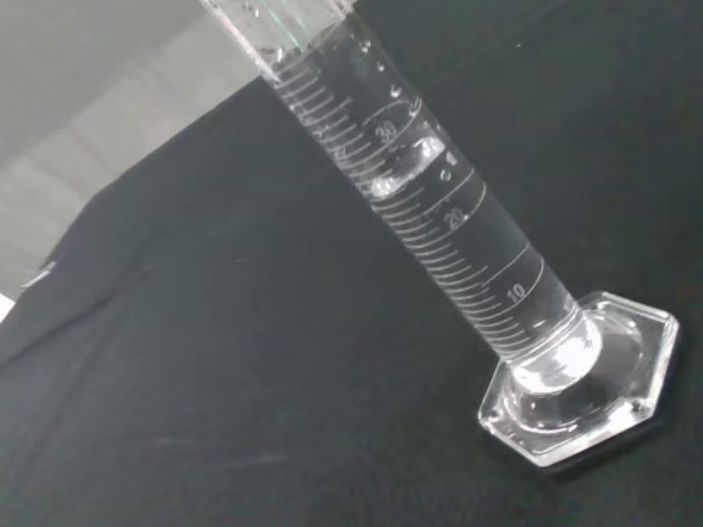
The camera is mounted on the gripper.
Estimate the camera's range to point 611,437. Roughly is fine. about 23 centimetres
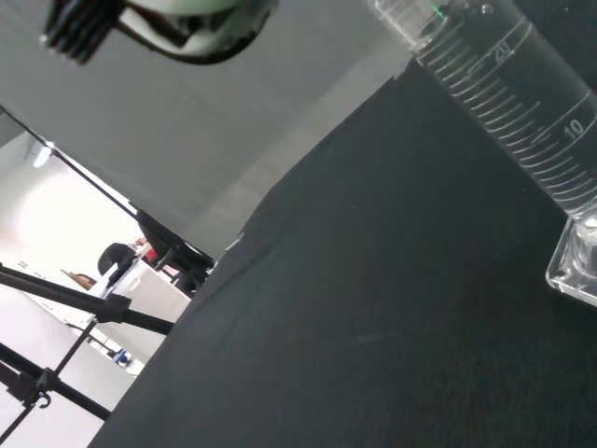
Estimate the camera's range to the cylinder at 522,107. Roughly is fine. about 15 centimetres
